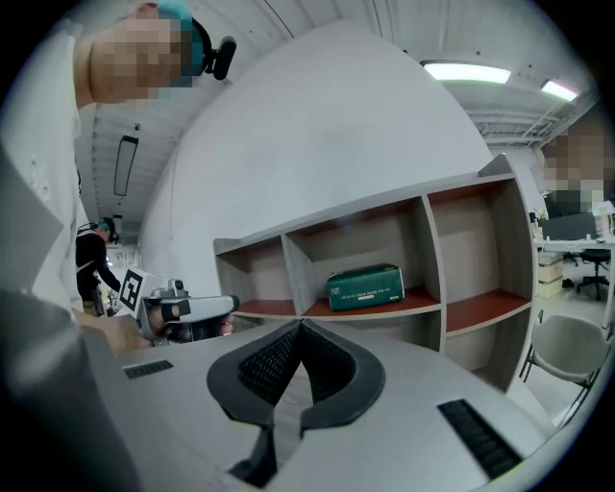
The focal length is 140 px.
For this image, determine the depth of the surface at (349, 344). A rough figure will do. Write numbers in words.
Seven centimetres
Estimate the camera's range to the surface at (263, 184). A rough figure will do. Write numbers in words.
Fifty-one centimetres
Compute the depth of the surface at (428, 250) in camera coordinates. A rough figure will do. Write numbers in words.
Twenty-five centimetres
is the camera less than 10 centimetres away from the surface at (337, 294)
No
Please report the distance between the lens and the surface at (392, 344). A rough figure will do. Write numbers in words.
Six centimetres
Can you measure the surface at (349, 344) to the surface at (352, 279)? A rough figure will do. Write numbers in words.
Twenty-four centimetres
